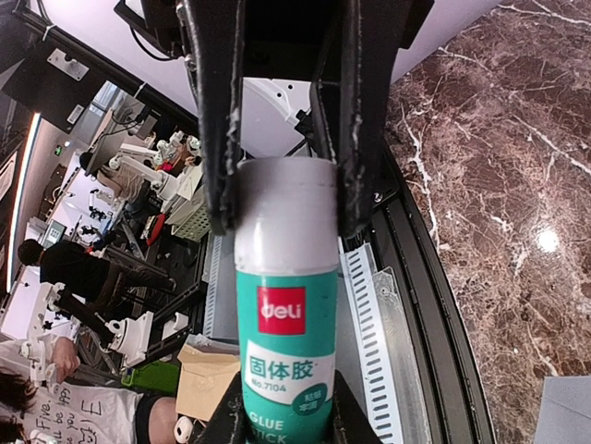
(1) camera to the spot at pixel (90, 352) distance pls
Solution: Looking through the camera, the spot at pixel (90, 352) is about 101.9 inches away.
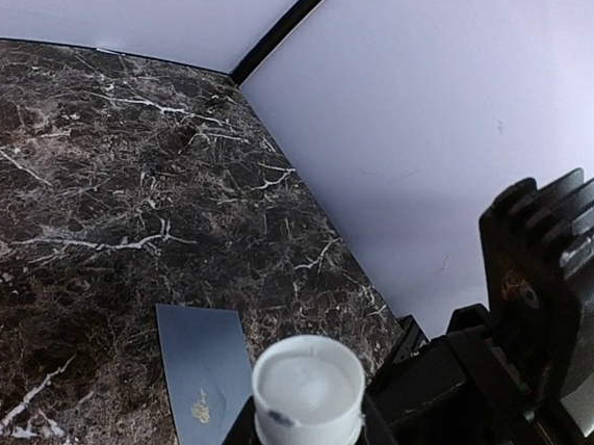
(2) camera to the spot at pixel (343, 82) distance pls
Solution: Looking through the camera, the spot at pixel (343, 82) is about 29.8 inches away.
